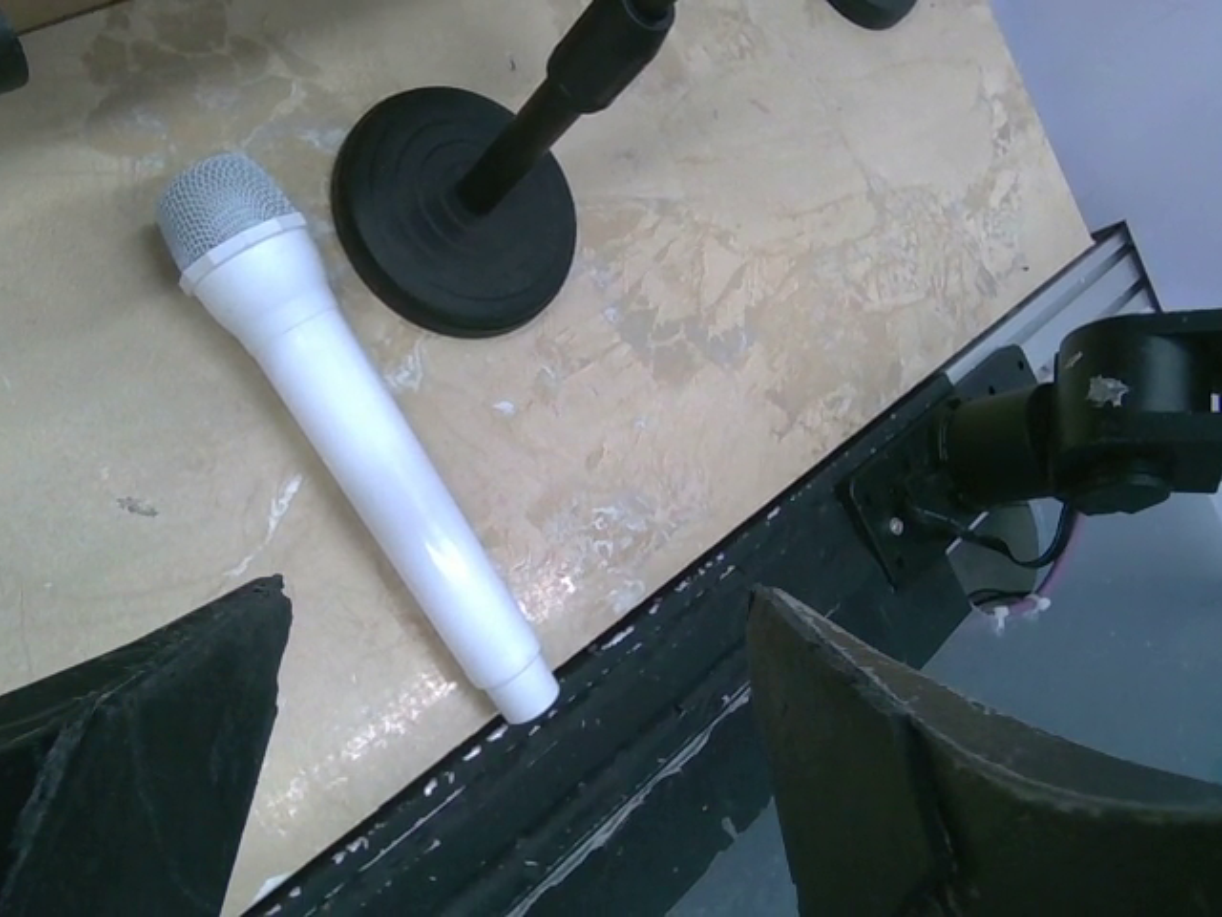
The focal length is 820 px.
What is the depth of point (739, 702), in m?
0.386
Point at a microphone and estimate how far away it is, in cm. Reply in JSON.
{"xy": [231, 224], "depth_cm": 26.9}
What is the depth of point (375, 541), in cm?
32.1
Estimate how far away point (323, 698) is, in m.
0.304
